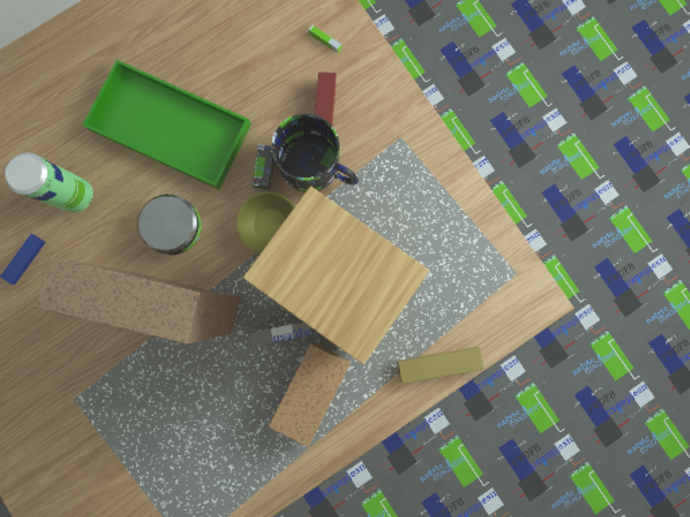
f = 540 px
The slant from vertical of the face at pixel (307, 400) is 90 deg.
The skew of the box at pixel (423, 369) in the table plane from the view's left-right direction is 10 deg.
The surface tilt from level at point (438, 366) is 0 deg.
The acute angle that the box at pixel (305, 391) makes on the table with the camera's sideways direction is 63 deg.
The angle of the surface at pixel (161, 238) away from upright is 90 deg.
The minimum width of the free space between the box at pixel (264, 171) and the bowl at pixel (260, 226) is 1.1 centimeters.
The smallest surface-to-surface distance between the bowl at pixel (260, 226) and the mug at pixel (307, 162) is 2.0 centimeters.
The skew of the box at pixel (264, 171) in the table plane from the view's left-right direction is 82 deg.
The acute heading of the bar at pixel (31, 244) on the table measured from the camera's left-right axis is 57 deg.
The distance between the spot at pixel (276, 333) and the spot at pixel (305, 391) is 8.7 centimeters.
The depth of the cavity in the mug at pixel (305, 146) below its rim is 8.7 centimeters.
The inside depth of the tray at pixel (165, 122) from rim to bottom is 2.0 centimeters.
